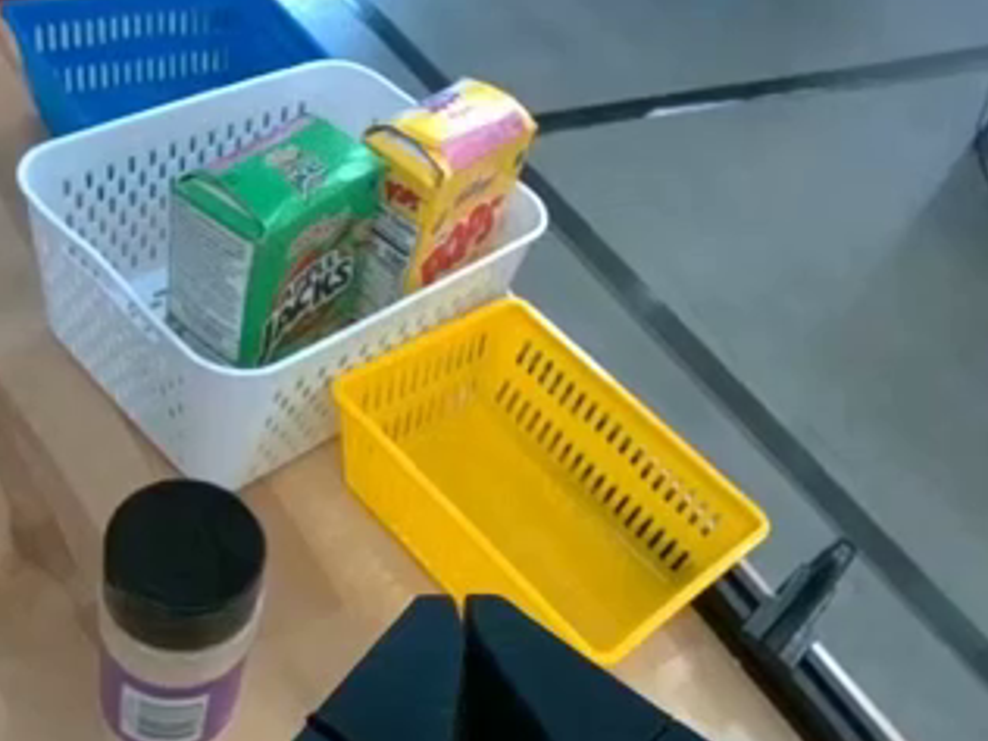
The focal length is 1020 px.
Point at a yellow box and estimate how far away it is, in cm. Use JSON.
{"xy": [448, 148], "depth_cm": 38.4}
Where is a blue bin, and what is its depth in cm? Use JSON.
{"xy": [129, 48], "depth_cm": 56.7}
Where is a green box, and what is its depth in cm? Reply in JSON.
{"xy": [276, 211], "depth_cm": 34.6}
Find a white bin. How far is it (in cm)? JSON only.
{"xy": [236, 420], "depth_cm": 38.3}
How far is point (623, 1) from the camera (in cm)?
265.8
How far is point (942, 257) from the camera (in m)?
2.207
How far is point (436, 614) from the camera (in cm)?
10.1
